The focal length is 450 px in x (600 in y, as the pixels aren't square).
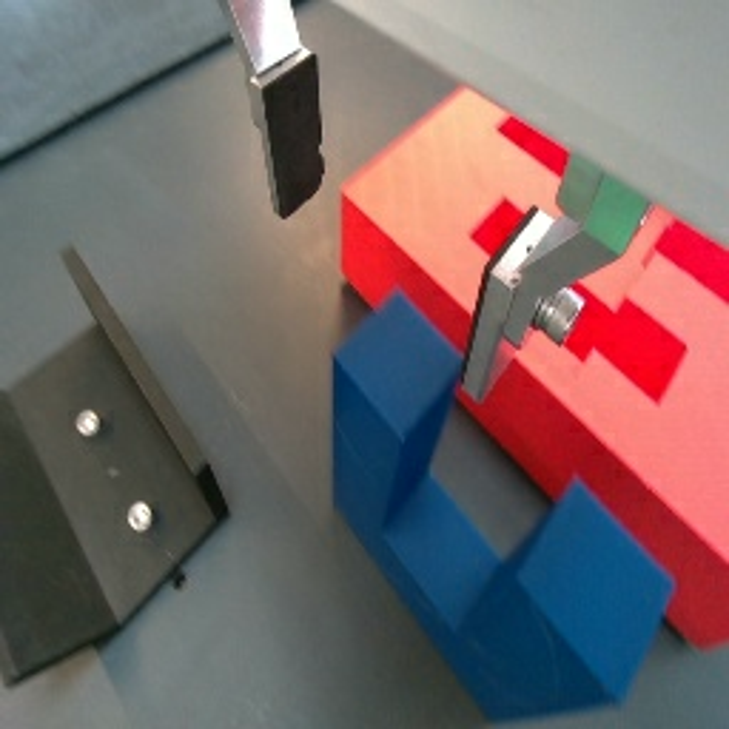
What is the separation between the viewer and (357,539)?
215 mm

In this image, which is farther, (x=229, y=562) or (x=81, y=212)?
(x=81, y=212)

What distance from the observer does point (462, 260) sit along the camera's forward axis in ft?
0.722

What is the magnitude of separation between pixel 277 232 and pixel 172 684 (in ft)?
0.667

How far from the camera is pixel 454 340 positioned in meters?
0.225

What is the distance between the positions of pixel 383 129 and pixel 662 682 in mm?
309

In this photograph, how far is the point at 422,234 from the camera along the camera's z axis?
22.6 centimetres

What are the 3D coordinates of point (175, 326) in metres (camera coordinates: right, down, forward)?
(-0.107, -0.017, 0.262)

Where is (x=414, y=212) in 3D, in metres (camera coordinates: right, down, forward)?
(0.030, -0.060, 0.233)

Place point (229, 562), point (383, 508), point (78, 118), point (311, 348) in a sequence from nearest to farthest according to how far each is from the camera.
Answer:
1. point (383, 508)
2. point (229, 562)
3. point (311, 348)
4. point (78, 118)

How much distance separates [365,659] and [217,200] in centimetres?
23.7

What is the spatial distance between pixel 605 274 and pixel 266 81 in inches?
7.56

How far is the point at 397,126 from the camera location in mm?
349

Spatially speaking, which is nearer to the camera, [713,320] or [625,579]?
[625,579]

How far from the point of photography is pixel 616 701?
0.336 feet

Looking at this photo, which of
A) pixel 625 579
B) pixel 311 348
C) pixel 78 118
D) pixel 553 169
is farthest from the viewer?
pixel 78 118

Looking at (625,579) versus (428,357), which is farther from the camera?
(428,357)

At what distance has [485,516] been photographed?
222 mm

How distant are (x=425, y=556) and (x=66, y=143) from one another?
337 mm

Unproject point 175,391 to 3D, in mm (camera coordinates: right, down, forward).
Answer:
(-100, 11, 244)

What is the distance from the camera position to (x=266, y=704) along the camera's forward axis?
0.184 m

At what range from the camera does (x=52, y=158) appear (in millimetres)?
319
